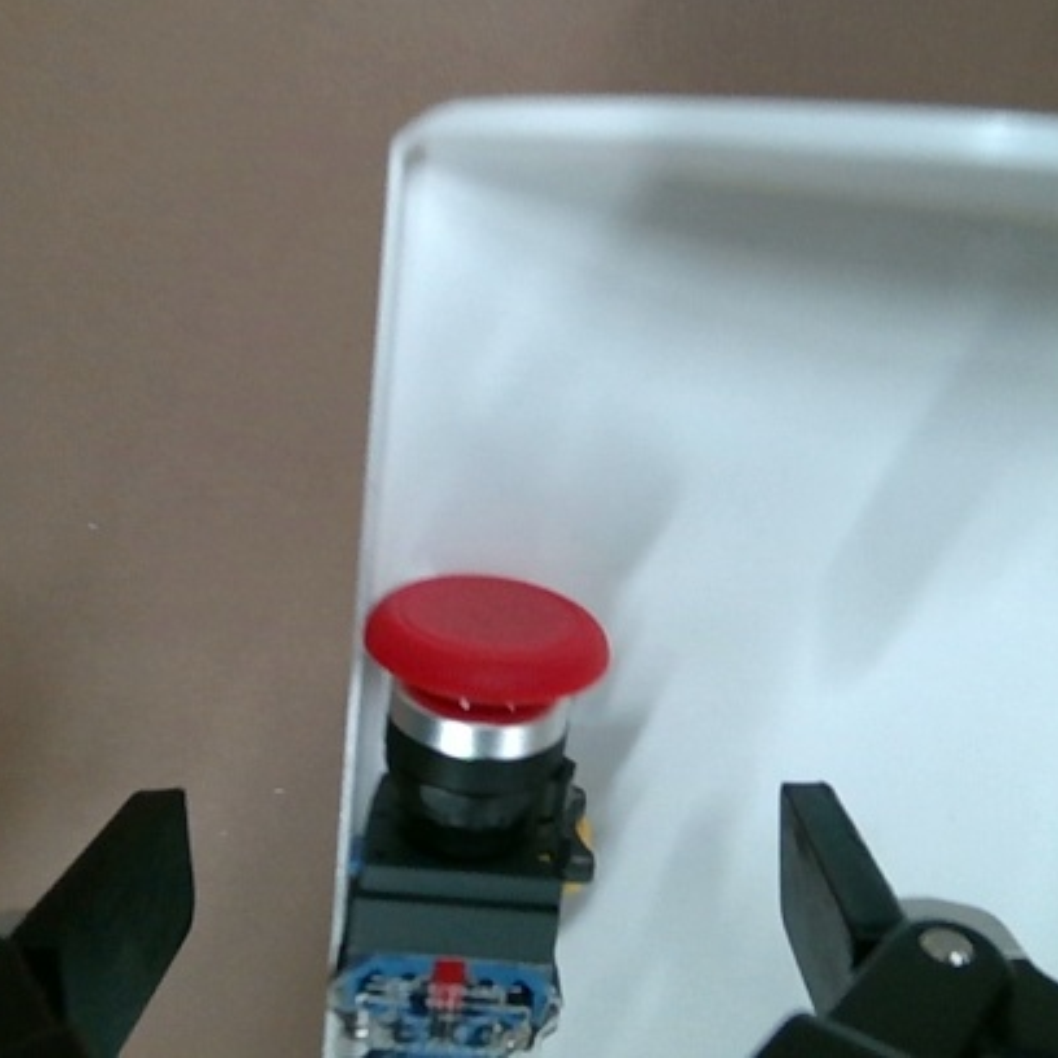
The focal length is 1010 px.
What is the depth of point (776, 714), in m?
0.187
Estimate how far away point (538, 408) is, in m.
0.170
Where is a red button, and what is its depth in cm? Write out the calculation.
Position in the image: (501, 644)
Endpoints: (366, 645), (605, 645)
Size in the image = 605 - 366 = 239 px
Physical size ≈ 3.7 cm
Distance = focal length · physical size / size in the image = 1010 · 3.7 / 239 = 15.6 cm
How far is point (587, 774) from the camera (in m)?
0.184
